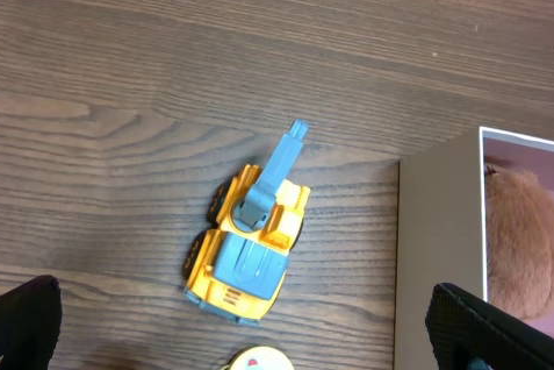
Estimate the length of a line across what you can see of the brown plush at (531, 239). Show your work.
Actual size ≈ 9.7 cm
Edges: (530, 172), (534, 318)
Size in the image = √((534 − 530)² + (318 − 172)²) = 146 px
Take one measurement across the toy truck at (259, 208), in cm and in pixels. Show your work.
Actual size ≈ 13.8 cm
Edges: (216, 314), (296, 120)
Size in the image = √((296 − 216)² + (314 − 120)²) = 210 px
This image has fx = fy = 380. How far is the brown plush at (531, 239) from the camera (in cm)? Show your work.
Depth = focal length × actual size / size in the image = 380 × 9.7 / 146 = 25.2 cm
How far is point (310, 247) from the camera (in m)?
0.294
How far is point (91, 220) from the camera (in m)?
0.270
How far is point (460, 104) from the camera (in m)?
0.353
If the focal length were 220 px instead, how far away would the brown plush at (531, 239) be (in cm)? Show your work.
Depth = focal length × actual size / size in the image = 220 × 9.7 / 146 = 14.6 cm
